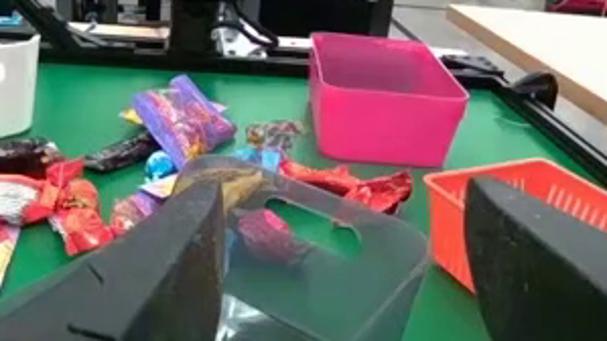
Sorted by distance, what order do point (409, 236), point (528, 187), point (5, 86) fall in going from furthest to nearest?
point (5, 86) → point (528, 187) → point (409, 236)

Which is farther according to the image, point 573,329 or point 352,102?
point 352,102

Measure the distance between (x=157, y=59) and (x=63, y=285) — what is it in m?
0.685

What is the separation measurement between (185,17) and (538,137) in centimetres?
39.4

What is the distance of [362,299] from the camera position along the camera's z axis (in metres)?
0.340

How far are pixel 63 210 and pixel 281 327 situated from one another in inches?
6.40

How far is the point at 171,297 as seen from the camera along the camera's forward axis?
0.079 meters

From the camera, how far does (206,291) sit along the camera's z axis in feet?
0.321

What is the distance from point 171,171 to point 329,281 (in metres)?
0.195

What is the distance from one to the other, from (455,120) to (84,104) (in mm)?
342

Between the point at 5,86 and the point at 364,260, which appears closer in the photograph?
the point at 364,260

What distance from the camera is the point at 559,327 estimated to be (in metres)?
0.083

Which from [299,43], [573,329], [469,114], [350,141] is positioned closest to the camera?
[573,329]

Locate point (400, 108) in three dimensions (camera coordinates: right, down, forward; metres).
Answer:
(0.080, -0.052, 0.552)

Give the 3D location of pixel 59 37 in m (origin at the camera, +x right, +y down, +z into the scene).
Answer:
(-0.274, -0.150, 0.725)

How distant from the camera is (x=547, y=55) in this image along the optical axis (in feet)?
2.920

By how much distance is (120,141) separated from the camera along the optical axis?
1.728 feet

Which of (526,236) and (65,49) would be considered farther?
(65,49)

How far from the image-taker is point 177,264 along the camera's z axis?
3.10 inches

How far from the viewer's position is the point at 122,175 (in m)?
0.498

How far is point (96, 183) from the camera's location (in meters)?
0.480

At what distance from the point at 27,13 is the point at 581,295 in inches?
29.15

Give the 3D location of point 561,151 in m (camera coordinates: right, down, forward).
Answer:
(0.248, -0.020, 0.650)
